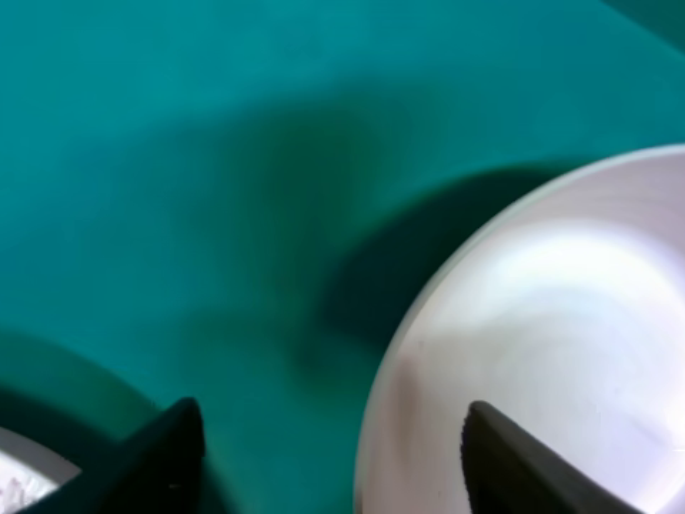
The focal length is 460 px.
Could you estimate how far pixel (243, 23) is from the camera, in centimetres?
12.1
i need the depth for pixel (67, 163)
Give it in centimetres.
12.2
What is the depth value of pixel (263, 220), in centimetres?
12.5
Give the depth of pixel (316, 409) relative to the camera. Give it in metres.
0.129
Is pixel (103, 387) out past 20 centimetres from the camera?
no
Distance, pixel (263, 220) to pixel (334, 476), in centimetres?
7.4
